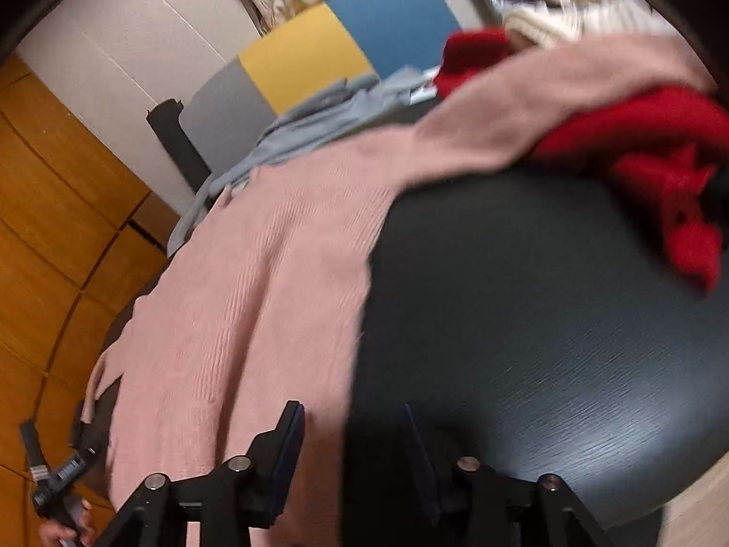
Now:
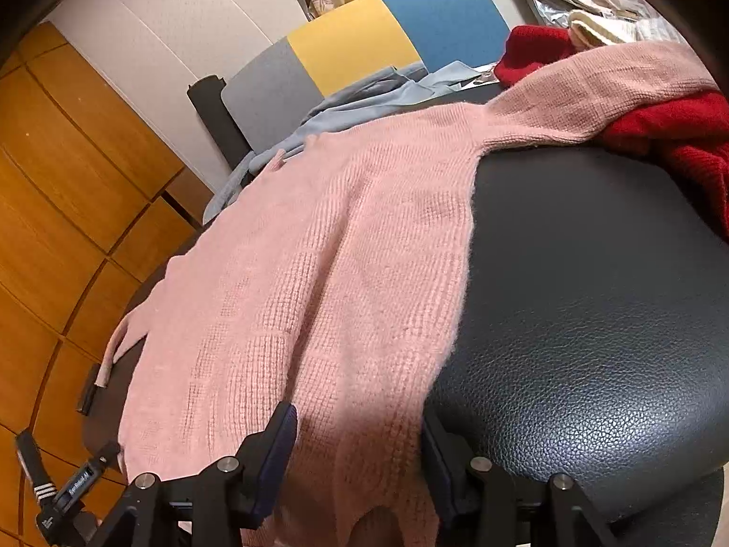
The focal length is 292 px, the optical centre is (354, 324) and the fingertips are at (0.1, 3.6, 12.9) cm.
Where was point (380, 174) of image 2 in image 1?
[300, 226]
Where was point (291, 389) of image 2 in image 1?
[224, 443]
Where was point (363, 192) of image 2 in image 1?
[283, 249]
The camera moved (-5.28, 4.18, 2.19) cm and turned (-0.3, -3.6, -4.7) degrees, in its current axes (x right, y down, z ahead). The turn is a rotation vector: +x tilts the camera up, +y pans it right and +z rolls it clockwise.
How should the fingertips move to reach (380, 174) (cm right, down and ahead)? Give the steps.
Match in image 1: (300, 226)
Lens distortion: too large to triangulate
Depth ≈ 25.6 cm
Right of the camera ≈ 2.5 cm
Down from the camera ≈ -14.5 cm
Offset = (right, down, depth) − fingertips = (2.5, -14.5, 25.6) − (0.1, 3.6, 12.9) = (2.4, -18.1, 12.7) cm
Between the fingers? no
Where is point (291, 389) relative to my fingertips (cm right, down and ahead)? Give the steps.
Match in image 1: (224, 443)
Lens distortion: too large to triangulate
Depth ≈ 17.4 cm
Right of the camera ≈ -3.9 cm
Down from the camera ≈ 4.0 cm
Offset = (right, down, depth) − fingertips = (-3.9, 4.0, 17.4) − (0.1, 3.6, 12.9) = (-4.0, 0.4, 4.5) cm
Between the fingers? no
